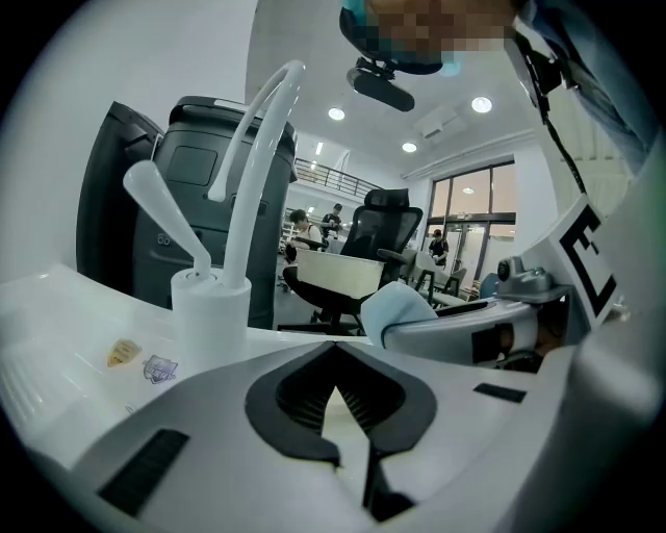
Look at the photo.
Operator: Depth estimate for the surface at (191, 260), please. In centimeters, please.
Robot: I'd estimate 39.4 cm.
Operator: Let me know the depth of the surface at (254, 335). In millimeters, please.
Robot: It's 165 mm away.
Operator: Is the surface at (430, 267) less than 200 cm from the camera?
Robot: yes
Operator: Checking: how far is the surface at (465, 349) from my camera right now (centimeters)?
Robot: 6.6 cm.
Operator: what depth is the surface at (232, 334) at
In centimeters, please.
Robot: The depth is 8.7 cm.
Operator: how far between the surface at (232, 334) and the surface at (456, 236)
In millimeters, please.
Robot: ~5959 mm
